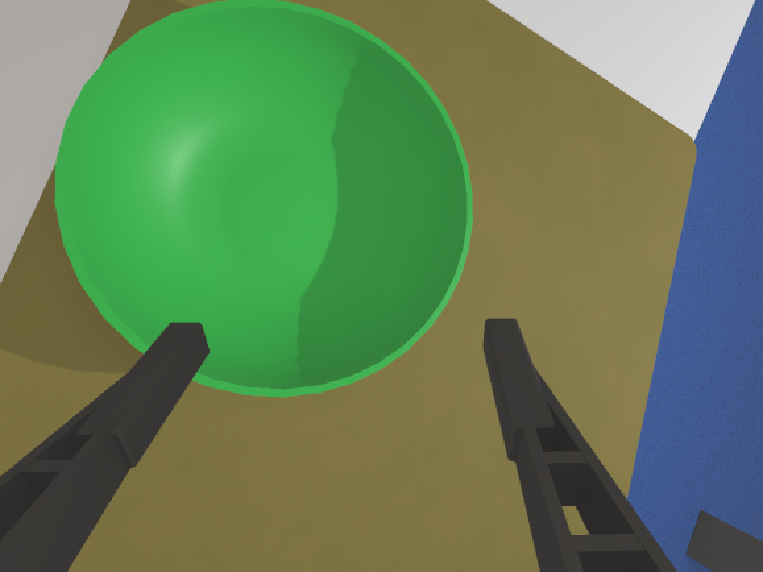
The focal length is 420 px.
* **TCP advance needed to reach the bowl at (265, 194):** 11.2cm
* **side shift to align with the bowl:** Left 5.4cm
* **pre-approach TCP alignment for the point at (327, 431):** Left 2.8cm, then down 11.2cm
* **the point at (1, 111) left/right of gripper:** Left
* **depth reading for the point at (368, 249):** 21.9cm
